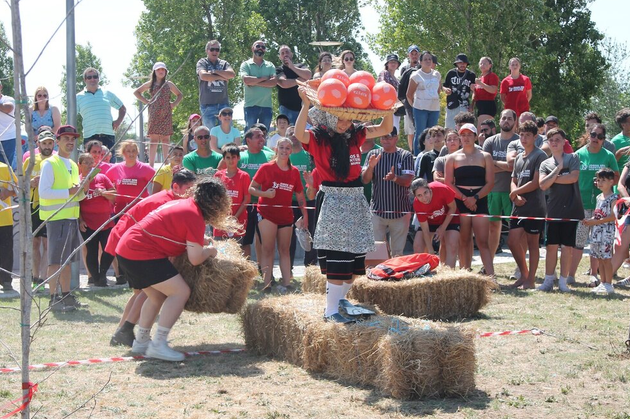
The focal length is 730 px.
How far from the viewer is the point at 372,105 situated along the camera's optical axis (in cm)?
593

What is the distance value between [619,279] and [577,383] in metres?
5.73

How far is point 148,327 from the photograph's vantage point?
21.1ft

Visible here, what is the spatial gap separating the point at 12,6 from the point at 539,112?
31.3m

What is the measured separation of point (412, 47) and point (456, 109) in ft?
5.07

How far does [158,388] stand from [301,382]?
1068 millimetres

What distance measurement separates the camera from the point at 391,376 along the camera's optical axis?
502 centimetres

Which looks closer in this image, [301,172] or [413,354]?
[413,354]

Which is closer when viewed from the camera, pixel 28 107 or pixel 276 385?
pixel 28 107

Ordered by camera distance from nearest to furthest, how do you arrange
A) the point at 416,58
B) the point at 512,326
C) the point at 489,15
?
the point at 512,326
the point at 416,58
the point at 489,15

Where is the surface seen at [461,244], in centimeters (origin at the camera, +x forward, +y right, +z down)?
(995, 200, 48)

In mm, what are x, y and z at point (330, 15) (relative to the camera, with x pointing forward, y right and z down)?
(38188, 824, -10126)

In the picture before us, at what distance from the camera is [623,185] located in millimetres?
9315

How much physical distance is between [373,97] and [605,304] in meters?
4.29

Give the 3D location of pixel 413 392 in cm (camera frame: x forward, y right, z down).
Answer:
(505, 68, 127)

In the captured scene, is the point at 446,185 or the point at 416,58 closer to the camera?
the point at 446,185

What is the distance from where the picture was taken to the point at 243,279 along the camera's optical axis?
6757mm

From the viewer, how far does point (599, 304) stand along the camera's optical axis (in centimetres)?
837

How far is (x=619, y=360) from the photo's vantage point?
5.93m

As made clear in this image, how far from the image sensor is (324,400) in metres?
5.08

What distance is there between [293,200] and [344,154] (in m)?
5.06

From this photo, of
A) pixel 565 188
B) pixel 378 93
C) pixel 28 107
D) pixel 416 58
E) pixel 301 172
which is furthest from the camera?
pixel 416 58

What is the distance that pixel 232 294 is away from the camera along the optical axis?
6746 millimetres
